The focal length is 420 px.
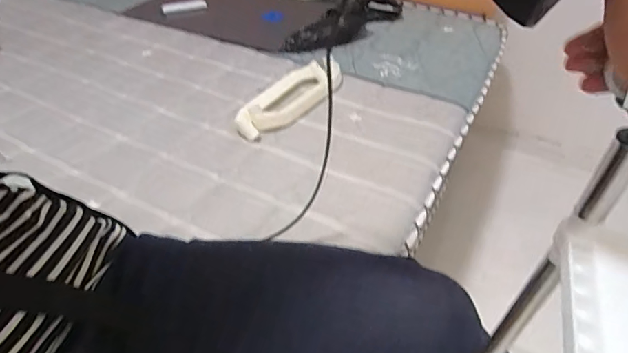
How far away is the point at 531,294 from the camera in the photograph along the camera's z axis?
39.5 cm

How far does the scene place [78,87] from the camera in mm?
950

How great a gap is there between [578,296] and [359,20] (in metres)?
0.997

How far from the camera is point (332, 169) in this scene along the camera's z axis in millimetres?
753

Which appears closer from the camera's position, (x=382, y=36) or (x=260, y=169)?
(x=260, y=169)

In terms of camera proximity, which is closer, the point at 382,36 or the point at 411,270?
the point at 411,270

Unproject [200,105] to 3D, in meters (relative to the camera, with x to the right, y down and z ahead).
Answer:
(-0.248, -0.155, 0.915)

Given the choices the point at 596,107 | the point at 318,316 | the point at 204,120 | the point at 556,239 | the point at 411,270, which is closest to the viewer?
the point at 556,239

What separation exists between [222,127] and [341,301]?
50.2 centimetres

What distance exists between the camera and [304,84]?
3.045ft

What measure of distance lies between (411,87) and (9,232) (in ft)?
2.692

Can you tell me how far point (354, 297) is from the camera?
1.545ft

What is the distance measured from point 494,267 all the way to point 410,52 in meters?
0.605

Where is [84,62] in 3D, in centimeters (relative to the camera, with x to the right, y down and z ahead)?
(-57.5, -28.5, 105.3)

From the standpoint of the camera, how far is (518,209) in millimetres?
1210

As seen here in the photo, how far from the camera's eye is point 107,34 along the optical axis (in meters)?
1.164

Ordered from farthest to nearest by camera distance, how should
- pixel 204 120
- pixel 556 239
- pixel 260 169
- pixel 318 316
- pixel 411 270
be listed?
pixel 204 120
pixel 260 169
pixel 411 270
pixel 318 316
pixel 556 239

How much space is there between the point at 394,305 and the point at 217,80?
71.3 centimetres

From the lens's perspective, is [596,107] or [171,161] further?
[596,107]

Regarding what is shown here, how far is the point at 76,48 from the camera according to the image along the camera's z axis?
1112 mm

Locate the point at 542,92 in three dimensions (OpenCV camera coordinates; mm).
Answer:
(794, -290, 1457)

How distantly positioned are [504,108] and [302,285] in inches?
53.92

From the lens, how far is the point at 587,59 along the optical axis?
0.267 meters
